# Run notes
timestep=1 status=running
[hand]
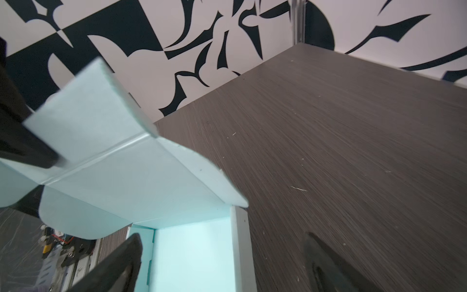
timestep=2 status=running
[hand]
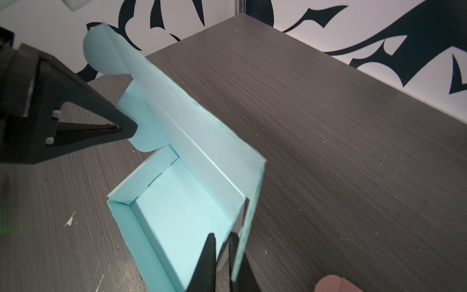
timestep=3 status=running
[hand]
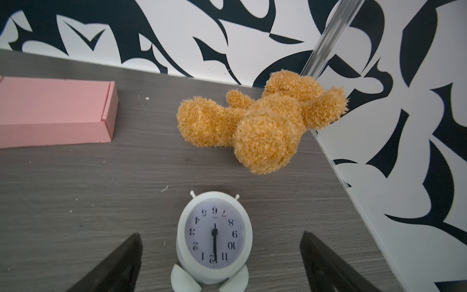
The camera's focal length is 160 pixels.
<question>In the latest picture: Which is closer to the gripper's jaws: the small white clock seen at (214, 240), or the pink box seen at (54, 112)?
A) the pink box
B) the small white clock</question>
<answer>B</answer>
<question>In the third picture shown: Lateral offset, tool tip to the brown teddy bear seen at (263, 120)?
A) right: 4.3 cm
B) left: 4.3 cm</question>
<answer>A</answer>
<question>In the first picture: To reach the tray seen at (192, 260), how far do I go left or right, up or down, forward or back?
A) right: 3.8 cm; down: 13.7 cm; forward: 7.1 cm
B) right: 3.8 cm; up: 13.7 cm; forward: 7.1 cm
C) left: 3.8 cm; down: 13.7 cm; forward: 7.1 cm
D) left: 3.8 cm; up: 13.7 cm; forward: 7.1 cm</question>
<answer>C</answer>
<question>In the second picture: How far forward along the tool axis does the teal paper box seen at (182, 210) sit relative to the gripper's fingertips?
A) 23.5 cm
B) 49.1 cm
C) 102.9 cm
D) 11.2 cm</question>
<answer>D</answer>
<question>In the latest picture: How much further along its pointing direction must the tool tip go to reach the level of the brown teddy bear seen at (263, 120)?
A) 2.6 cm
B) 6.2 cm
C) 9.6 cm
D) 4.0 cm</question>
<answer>C</answer>
